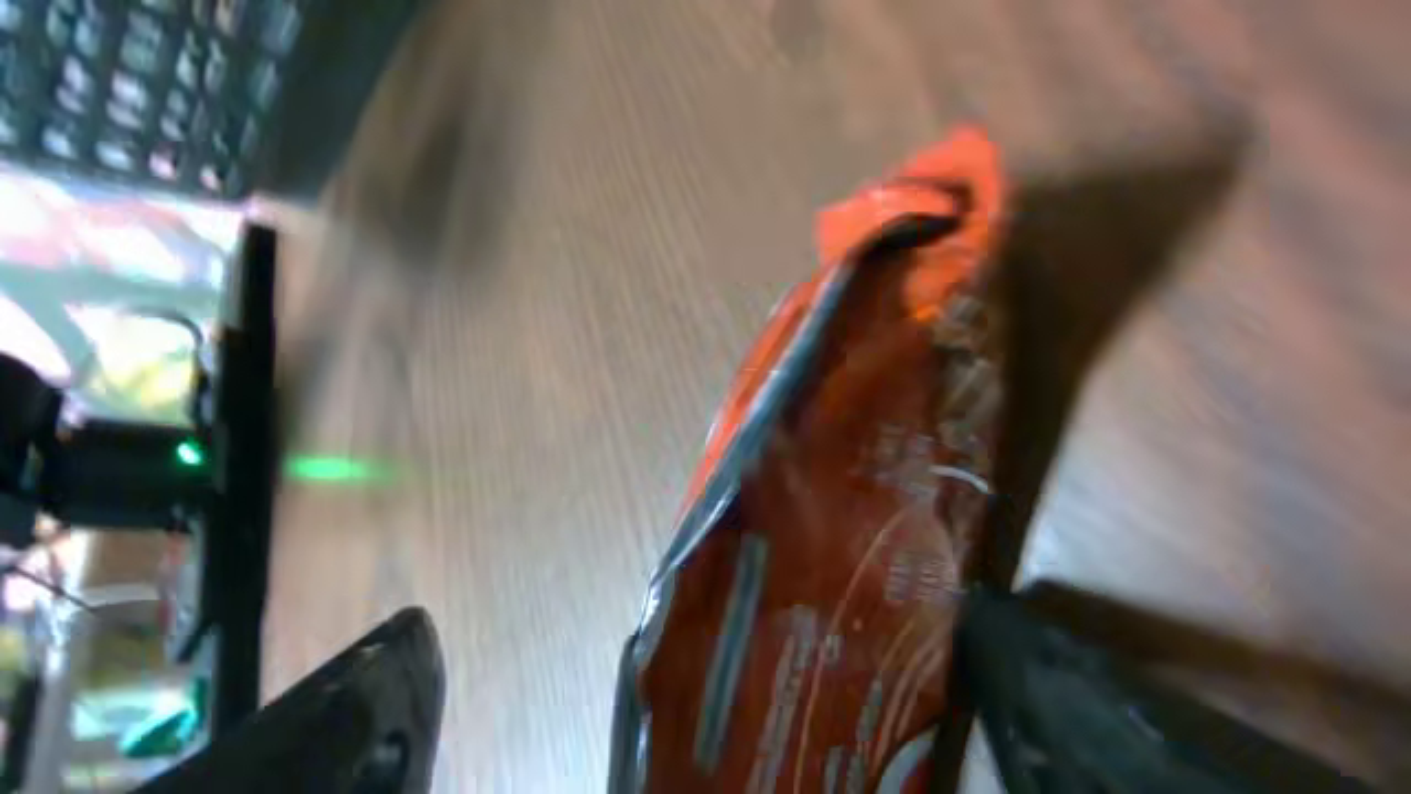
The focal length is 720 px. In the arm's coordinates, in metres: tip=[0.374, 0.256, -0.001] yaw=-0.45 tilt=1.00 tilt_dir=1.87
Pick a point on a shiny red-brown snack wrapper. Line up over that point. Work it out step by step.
Shiny red-brown snack wrapper: pixel (785, 658)
Spot straight below the gripper: (799, 646)
Gap right in the picture: about 0.019 m
Gap up in the picture: about 0.002 m
Picture right, in the arm's axes = (cos(yaw), sin(yaw)) = (cos(-0.45), sin(-0.45)) = (0.900, -0.435)
Picture up, in the arm's axes = (-sin(yaw), cos(yaw)) = (0.435, 0.900)
Move = gap right * picture right + gap up * picture up = 0.019 * (0.900, -0.435) + 0.002 * (0.435, 0.900) = (0.018, -0.006) m
Target = tip + move = (0.374, 0.256) + (0.018, -0.006) = (0.392, 0.250) m
Distance to move = sqrt(0.018^2 + (-0.006)^2) = 0.019 m
Already lined up (within 0.02 m)? 0.019 < 0.02, so yes
